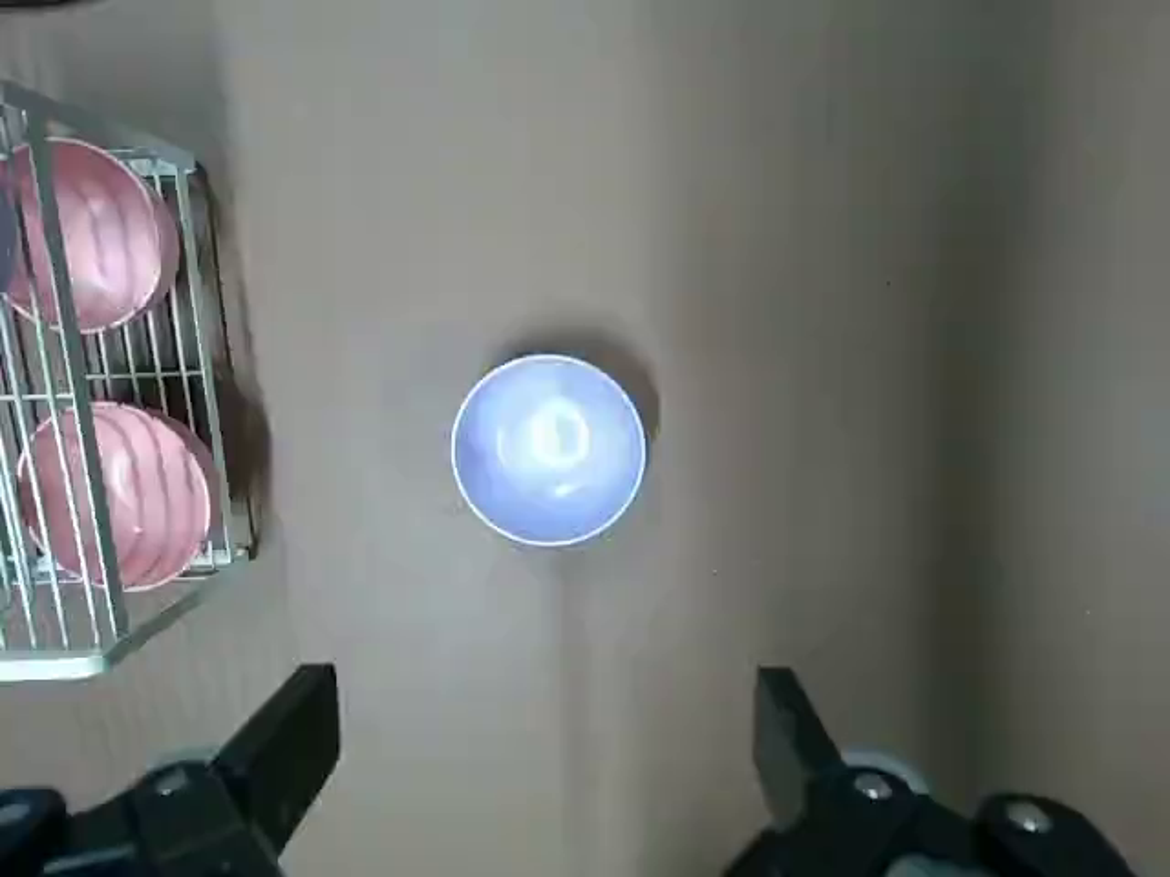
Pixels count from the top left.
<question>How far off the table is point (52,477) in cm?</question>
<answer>approximately 8.4 centimetres</answer>
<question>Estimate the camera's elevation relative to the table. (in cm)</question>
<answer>approximately 53.8 centimetres</answer>
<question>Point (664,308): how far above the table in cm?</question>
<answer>approximately 0.0 centimetres</answer>
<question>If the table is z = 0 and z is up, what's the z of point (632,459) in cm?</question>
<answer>approximately 2.8 centimetres</answer>
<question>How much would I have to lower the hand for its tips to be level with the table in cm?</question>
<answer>approximately 39.4 centimetres</answer>
